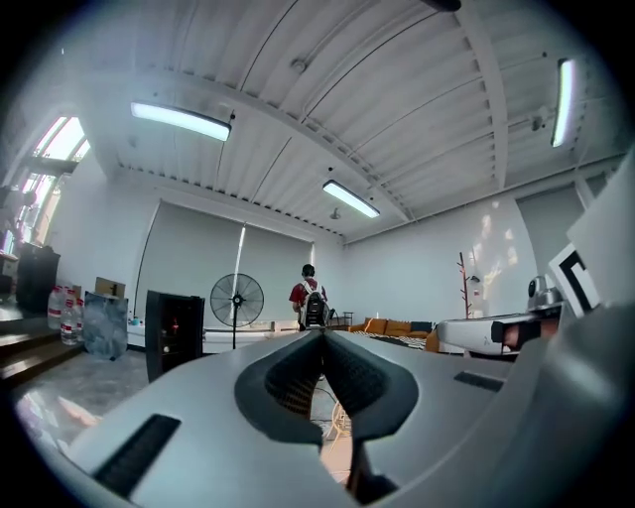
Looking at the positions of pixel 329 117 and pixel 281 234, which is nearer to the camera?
pixel 329 117

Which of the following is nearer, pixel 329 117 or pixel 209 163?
pixel 329 117

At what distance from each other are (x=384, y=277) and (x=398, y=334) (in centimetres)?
128.6

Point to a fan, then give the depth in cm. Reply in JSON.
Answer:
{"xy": [236, 300], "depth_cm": 201.9}

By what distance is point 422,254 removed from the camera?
2.664 meters

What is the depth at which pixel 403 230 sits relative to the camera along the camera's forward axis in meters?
3.088

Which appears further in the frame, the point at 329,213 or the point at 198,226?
the point at 329,213

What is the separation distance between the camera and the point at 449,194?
85.17 inches

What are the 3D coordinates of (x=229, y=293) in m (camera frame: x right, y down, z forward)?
(-1.342, 0.577, 2.027)

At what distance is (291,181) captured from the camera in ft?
7.463

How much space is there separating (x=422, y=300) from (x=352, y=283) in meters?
1.809

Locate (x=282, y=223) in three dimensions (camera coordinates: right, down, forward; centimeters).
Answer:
(-82.4, -70.7, 328.4)

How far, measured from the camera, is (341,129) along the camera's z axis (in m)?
1.400

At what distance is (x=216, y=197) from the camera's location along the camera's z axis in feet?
7.997

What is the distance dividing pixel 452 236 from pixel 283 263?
352.8 cm

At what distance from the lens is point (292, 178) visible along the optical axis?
86.80 inches

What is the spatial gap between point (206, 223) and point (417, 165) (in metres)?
3.720

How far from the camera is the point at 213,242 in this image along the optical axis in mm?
2521
